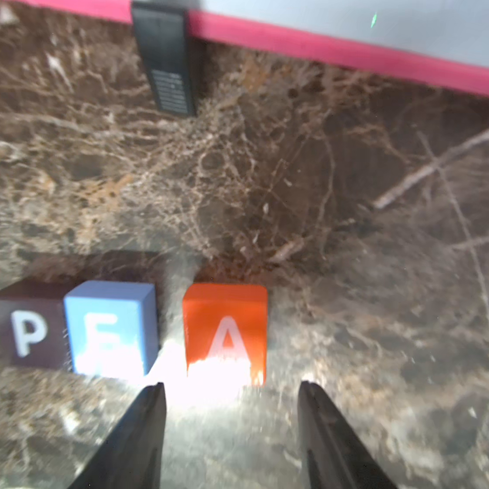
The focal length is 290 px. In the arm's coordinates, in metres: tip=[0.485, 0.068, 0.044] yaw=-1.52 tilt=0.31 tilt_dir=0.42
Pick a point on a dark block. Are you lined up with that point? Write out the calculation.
Dark block: pixel (29, 312)
Spot straight below the gripper: (232, 379)
Offset right in the image ≈ -0.077 m
Offset up in the image ≈ 0.020 m
Image right, in the arm's axes = (cos(yaw), sin(yaw)) = (cos(-1.52), sin(-1.52)) = (0.051, -0.999)
Image up, in the arm's axes = (-sin(yaw), cos(yaw)) = (0.999, 0.051)
Move = offset right * image right + offset up * image up = -0.077 * (0.051, -0.999) + 0.020 * (0.999, 0.051) = (0.016, 0.078) m
Target = tip + move = (0.485, 0.068) + (0.016, 0.078) = (0.501, 0.146) m
Distance to move = sqrt(0.016^2 + 0.078^2) = 0.080 m
Lined up (within 0.02 m)? 0.080 >= 0.02, so no
